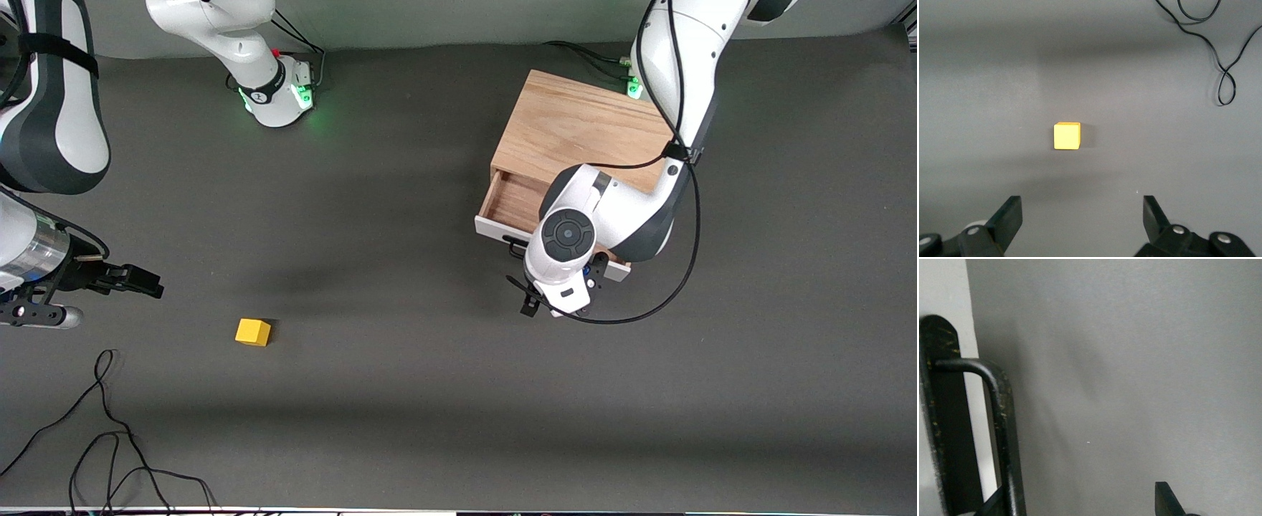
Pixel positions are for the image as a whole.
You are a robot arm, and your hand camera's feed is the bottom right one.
Prompt: Which way should I jog the tool to line it up with the black bar handle at (1004,437), left or right?
Response: Left.

Prompt: What's the depth to the black bar handle at (1004,437), in cm?
Response: 12 centimeters.

Prompt: In the wrist image, what vertical offset does the black bar handle at (1004,437) have from the end effector's pointing axis, in cm?
Response: 5 centimeters up.

